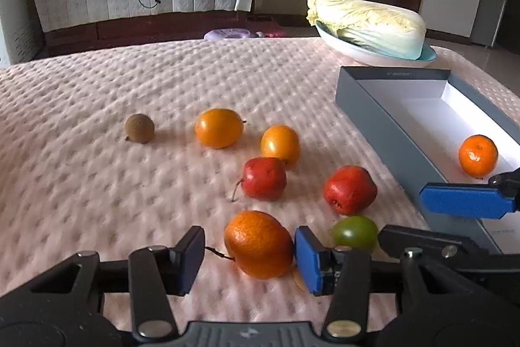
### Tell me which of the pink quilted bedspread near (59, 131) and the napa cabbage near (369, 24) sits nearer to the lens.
The pink quilted bedspread.

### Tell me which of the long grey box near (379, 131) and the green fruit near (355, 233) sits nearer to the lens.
The green fruit.

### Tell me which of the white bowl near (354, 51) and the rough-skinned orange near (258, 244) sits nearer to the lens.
The rough-skinned orange.

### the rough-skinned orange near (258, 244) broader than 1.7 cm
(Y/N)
Y.

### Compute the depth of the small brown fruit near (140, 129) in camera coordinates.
25.5 cm.

